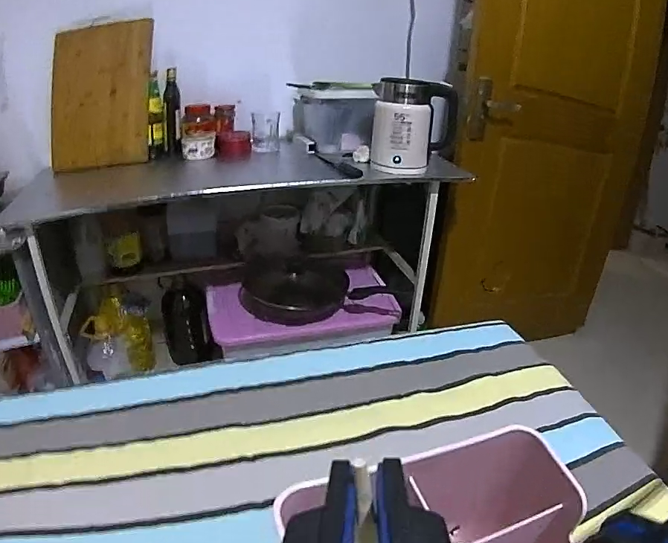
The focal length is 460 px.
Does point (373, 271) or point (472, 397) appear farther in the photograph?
point (373, 271)

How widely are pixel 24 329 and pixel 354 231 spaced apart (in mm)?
1031

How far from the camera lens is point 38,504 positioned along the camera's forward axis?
29.3 cm

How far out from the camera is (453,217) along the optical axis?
4.402 ft

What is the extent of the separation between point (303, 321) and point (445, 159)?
2.091 feet

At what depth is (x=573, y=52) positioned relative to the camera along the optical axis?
1.167m

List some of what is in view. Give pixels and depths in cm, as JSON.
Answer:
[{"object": "white kettle", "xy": [405, 125], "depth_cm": 104.6}, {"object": "wooden cutting board", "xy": [103, 95], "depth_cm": 113.7}, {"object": "metal shelf", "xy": [236, 190], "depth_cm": 99.3}]

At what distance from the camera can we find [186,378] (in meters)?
0.469

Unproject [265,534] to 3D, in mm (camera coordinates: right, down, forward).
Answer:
(-54, 190, 294)

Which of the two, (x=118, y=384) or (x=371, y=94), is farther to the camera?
(x=371, y=94)

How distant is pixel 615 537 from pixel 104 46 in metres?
1.444

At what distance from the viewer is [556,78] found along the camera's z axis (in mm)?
1199

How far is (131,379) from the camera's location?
0.462 meters

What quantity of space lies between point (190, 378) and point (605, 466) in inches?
17.08

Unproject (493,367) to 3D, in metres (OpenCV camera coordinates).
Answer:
(0.185, 0.107, 0.498)

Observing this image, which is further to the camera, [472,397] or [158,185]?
[158,185]

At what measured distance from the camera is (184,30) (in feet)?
3.866

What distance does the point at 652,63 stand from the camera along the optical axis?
4.104 feet
